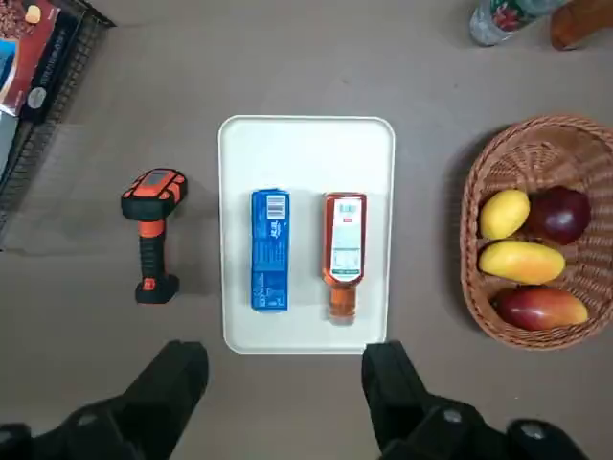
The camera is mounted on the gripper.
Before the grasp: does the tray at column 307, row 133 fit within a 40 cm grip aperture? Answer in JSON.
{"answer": true}
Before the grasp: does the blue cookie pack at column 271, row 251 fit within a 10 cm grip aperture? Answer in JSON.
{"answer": true}
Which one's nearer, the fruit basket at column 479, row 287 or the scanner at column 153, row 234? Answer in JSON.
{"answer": "scanner"}
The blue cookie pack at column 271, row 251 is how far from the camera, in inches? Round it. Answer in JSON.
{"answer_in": 21}
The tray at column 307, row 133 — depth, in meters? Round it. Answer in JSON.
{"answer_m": 0.56}
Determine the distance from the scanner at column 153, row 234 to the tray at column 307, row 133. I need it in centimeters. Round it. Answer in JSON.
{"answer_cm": 27}
